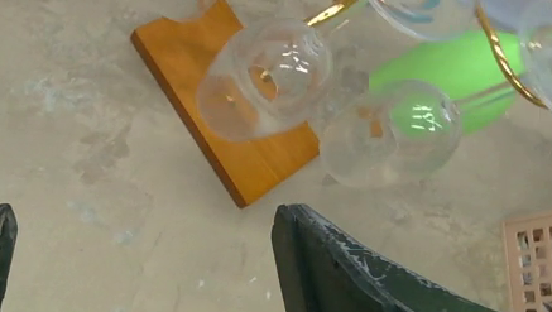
What's the camera depth reading for the spot at x=398, y=287?
Answer:
9.6 cm
What's the distance from my viewpoint to the spot at x=56, y=245?
Answer:
45.4 cm
If you stretched a string from the spot at x=263, y=311 straight to the spot at x=398, y=287, how long would it be?
Answer:
46.3 cm
From the camera's point of view, is the spot at x=244, y=305 or the spot at x=6, y=298 farther away?
Answer:
the spot at x=244, y=305
Let me know the depth of the spot at x=263, y=311.
Answer:
54.0 cm
Estimate the real-world distance between the spot at x=259, y=252 and the spot at x=6, y=298.
Answer:
24.3 cm
distance camera the spot at x=259, y=252
Answer:
55.5 cm
